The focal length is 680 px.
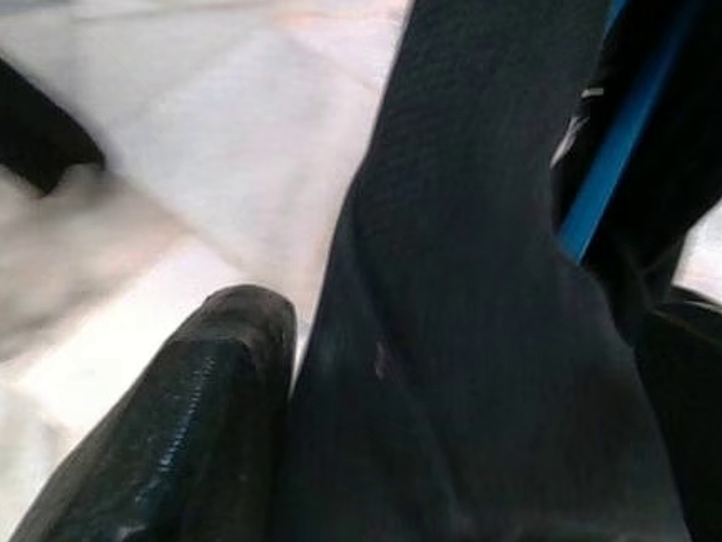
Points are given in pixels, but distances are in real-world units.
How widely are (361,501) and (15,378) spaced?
3.101ft

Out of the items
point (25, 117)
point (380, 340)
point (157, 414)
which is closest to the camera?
point (157, 414)

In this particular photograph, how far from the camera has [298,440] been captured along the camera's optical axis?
8.5 centimetres

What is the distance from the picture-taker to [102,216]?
0.97 metres

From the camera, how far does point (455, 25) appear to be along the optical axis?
8.3 centimetres

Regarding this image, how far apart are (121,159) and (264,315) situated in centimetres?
98.0

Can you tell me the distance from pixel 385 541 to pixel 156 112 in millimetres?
997

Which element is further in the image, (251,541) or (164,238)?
(164,238)

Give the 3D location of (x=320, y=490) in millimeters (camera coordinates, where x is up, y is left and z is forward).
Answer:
(-28, 5, 86)

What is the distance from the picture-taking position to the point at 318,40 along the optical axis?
1000mm

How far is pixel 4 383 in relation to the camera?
0.92 meters

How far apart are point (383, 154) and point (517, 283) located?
2.5 cm

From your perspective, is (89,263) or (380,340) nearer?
(380,340)

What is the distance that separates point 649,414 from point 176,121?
0.98m

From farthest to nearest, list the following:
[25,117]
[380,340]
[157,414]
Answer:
[25,117] > [380,340] > [157,414]

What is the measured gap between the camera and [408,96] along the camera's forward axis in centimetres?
8.2

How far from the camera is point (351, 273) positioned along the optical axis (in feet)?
0.29

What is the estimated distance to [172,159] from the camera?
0.97 metres

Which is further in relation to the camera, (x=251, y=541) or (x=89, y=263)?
(x=89, y=263)

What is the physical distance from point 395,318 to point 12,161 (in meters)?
0.89

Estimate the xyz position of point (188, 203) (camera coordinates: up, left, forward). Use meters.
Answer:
(0.092, 0.235, 0.949)

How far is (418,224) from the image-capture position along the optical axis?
8.6 centimetres

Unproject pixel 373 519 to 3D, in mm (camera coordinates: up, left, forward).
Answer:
(-33, -2, 90)
